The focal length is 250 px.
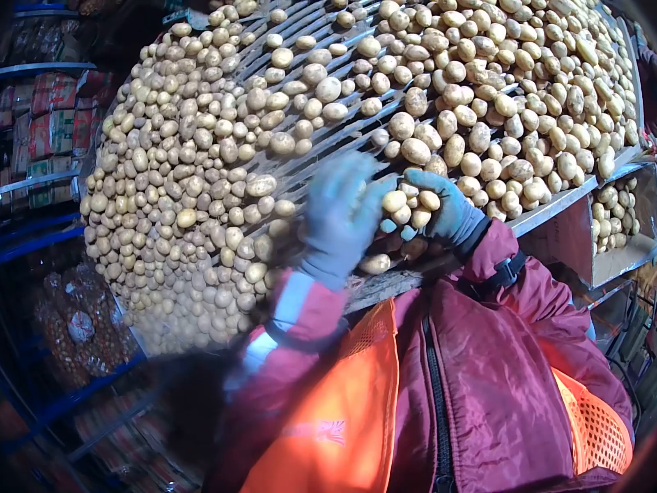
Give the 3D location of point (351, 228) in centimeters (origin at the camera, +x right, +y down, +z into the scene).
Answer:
(2.7, -2.1, 30.1)

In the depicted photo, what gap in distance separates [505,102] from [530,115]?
0.210ft

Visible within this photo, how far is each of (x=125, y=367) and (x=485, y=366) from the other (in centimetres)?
231.7

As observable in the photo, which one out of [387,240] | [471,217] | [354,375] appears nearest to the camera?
[354,375]

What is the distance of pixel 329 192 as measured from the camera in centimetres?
29.7

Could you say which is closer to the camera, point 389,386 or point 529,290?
point 389,386

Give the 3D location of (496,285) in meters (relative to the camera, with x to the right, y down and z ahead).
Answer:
(0.244, 0.058, 0.304)

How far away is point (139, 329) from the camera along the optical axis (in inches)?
30.63

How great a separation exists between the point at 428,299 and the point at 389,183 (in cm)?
19.5

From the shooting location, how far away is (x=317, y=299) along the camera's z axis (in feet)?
1.00

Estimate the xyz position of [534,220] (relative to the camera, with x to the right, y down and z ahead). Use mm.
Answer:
(391, -44, 359)

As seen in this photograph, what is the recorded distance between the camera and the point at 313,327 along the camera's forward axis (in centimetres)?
31.1

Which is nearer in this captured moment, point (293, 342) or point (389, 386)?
point (389, 386)

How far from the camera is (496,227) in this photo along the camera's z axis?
0.30 m

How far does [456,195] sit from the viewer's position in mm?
314

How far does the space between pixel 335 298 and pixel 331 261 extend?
4.8 cm

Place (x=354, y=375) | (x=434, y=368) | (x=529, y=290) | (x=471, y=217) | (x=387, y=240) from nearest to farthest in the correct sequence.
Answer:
(x=434, y=368), (x=354, y=375), (x=529, y=290), (x=471, y=217), (x=387, y=240)

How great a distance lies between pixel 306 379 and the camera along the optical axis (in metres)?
0.31

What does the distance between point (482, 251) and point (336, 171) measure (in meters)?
0.23

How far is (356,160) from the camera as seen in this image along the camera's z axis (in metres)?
0.30

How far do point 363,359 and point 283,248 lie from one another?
13.91 inches

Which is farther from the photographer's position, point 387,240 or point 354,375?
point 387,240

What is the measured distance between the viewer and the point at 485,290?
1.067 ft
